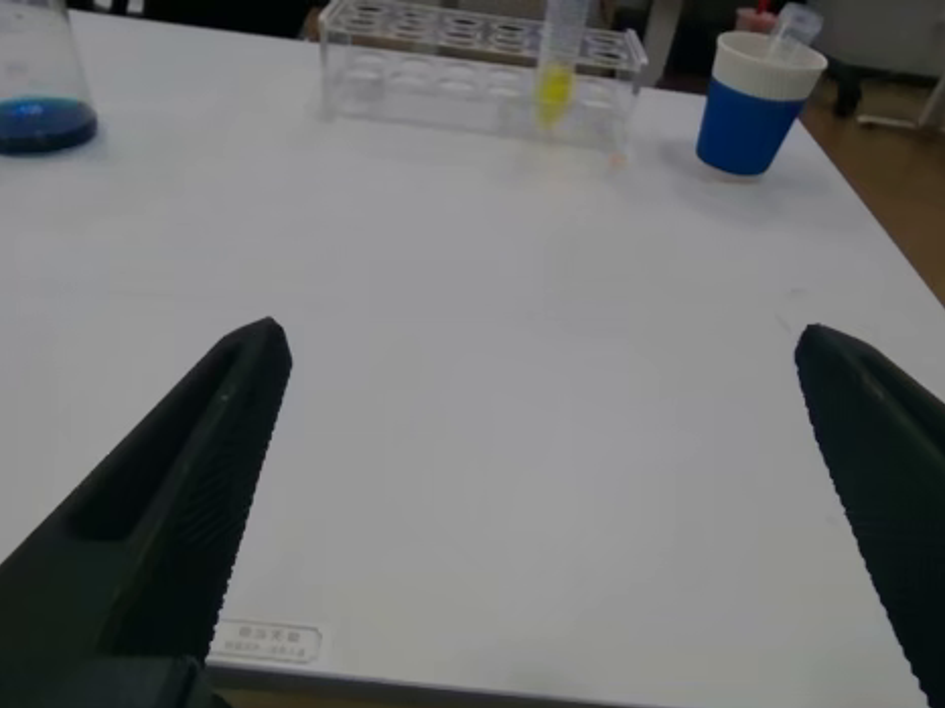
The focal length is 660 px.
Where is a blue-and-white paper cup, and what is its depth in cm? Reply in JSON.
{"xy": [763, 84], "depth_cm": 45.1}
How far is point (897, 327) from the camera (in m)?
0.40
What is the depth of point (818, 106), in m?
2.84
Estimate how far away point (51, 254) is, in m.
0.35
